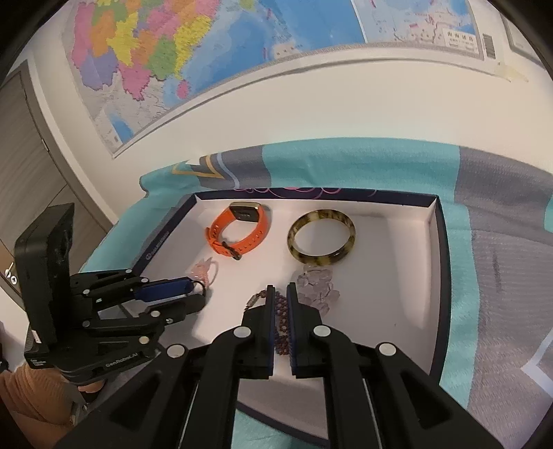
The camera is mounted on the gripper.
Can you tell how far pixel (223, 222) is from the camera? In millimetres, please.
about 242 mm
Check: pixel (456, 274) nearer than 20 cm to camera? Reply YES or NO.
YES
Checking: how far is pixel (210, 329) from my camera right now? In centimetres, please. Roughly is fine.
about 16 cm
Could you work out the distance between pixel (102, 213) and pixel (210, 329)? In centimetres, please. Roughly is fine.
about 145 cm
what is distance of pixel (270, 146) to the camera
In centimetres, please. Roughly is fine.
about 27 cm
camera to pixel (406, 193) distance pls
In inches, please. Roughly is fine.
about 6 in
